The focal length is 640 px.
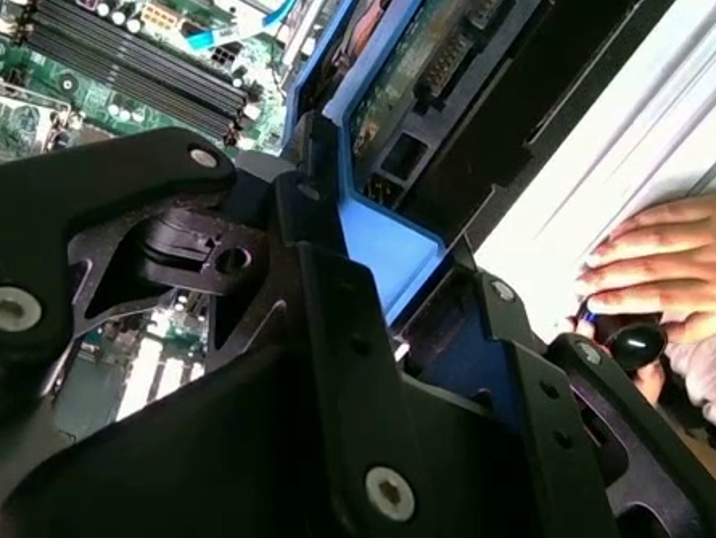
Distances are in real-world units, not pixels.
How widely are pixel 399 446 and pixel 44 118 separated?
37.6cm

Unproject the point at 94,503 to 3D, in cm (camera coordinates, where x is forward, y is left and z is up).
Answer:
(5.9, 2.4, -2.2)

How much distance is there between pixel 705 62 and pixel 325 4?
29.3 cm

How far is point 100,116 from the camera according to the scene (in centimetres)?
38.3

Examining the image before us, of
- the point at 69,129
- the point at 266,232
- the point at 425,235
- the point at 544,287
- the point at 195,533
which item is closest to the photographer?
the point at 195,533

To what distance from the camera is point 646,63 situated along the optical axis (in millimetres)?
403

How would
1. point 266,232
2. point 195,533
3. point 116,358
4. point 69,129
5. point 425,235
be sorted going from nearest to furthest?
point 195,533
point 266,232
point 425,235
point 69,129
point 116,358

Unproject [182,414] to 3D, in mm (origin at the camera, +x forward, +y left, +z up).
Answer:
(71, 20, -16)

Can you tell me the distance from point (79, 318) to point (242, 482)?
0.041 meters

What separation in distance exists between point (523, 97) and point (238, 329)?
7.1 cm

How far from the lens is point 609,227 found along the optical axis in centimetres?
47.3

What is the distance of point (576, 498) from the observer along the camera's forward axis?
83 mm

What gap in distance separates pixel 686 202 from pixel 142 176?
0.439m

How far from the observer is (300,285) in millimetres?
90

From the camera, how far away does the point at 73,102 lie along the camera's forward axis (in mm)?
376

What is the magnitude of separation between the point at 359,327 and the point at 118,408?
37.9 centimetres

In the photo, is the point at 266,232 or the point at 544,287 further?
the point at 544,287

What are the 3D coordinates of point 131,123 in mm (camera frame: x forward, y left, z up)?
(386, 142, 91)

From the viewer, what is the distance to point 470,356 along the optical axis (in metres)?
0.117

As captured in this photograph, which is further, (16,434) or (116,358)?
(116,358)

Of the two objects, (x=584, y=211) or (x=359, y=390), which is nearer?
(x=359, y=390)

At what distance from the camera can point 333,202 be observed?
11.9cm

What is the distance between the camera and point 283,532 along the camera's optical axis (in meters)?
0.066
